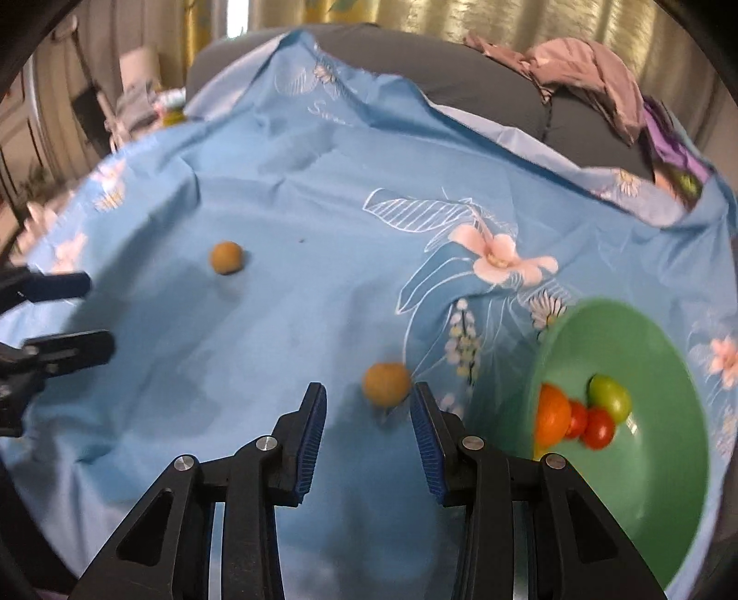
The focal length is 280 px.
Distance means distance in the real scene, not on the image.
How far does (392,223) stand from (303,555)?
245 mm

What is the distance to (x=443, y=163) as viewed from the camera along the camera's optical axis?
13.49 inches

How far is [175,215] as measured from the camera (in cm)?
22.2

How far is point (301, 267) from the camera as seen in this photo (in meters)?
0.216

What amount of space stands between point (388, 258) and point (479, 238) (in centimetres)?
7.7

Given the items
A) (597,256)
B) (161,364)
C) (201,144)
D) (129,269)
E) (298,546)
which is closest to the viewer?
(298,546)

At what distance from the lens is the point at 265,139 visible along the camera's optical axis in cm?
31.4

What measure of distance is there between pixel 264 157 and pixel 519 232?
0.279m

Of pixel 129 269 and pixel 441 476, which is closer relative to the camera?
pixel 441 476

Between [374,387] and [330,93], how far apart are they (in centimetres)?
49.3

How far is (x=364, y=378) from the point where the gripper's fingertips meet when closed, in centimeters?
2.8

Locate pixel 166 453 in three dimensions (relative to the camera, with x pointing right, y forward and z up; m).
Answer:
(-0.122, 0.126, -0.083)

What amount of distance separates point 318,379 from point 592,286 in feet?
1.002

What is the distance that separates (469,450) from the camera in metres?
0.074

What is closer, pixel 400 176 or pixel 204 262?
pixel 204 262

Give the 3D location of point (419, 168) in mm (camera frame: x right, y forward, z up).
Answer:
(65, 321, 188)

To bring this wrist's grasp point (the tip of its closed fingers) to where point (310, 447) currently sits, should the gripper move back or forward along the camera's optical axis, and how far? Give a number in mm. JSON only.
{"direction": "back", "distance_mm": 45}

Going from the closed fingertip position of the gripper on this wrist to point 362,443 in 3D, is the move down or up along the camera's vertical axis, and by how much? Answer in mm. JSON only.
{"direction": "down", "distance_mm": 33}

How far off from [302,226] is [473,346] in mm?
175

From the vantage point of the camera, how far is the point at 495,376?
0.176 m

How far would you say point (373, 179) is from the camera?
0.278m

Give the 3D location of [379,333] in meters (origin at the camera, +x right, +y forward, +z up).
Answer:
(0.008, 0.190, -0.011)

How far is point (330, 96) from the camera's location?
38.7cm

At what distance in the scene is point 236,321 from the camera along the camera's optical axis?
183 mm

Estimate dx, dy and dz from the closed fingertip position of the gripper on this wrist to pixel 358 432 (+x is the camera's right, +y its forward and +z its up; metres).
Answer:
(-0.006, 0.022, -0.029)

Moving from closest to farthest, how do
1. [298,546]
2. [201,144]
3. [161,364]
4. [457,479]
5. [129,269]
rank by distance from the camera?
1. [457,479]
2. [298,546]
3. [161,364]
4. [129,269]
5. [201,144]
